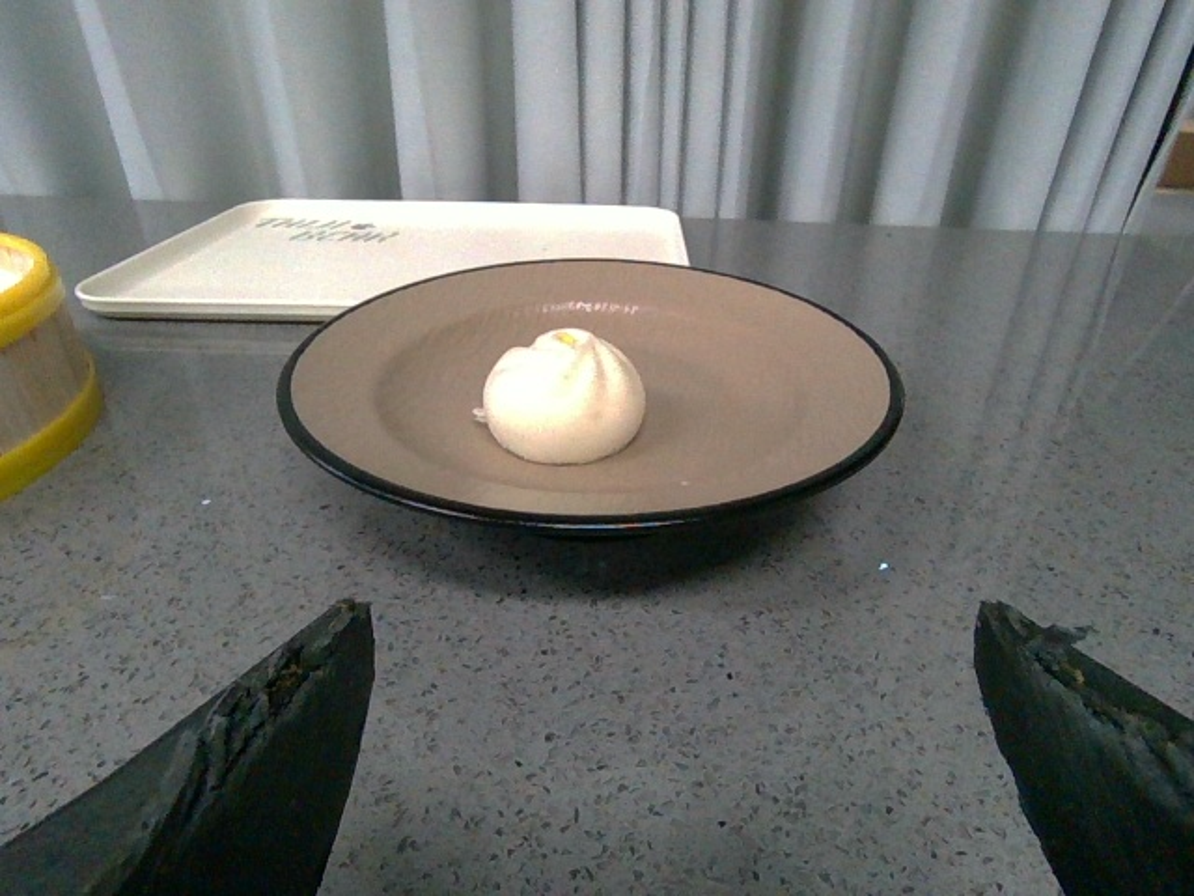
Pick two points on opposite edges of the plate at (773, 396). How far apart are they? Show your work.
True size ≈ 21.1 cm
Edges: (278, 396), (902, 396)
Size in pixels = 902 − 278 = 624 px
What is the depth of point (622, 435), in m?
0.267
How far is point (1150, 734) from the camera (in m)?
0.072
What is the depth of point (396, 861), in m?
0.164
